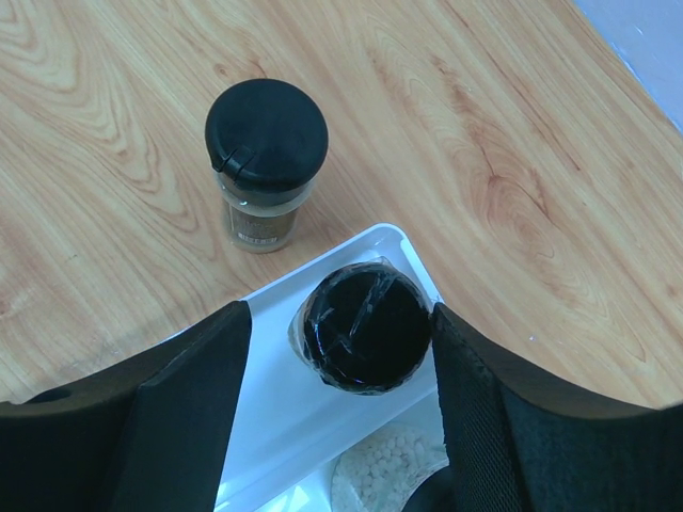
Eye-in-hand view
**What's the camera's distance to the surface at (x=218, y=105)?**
15.2cm

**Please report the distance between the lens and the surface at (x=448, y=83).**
29.7cm

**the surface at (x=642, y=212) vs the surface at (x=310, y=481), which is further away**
The surface at (x=642, y=212)

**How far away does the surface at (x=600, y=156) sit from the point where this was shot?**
31.0cm

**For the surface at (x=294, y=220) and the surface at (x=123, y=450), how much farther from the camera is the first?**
14.8cm

